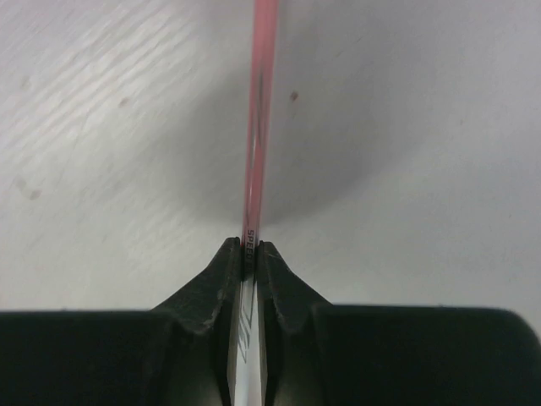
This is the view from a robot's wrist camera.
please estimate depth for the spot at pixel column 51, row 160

0.139 m

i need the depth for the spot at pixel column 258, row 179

0.153 m

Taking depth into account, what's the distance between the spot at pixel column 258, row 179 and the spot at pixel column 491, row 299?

0.146 m

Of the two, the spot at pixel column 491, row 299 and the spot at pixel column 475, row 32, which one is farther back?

The spot at pixel column 491, row 299

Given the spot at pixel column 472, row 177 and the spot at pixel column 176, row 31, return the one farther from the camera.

The spot at pixel column 472, row 177

